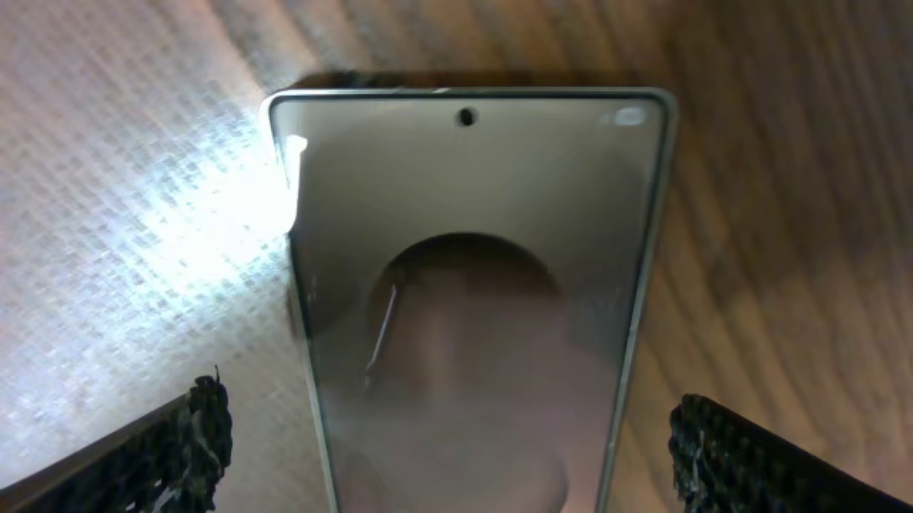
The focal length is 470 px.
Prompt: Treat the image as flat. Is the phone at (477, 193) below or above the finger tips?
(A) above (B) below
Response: A

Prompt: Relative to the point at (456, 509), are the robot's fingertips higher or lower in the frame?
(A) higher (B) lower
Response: A

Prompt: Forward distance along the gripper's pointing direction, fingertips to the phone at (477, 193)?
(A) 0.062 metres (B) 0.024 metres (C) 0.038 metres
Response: B

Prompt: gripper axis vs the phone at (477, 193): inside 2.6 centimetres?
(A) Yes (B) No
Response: B

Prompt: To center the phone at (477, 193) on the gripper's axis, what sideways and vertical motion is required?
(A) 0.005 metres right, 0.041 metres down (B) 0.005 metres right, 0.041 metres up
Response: B

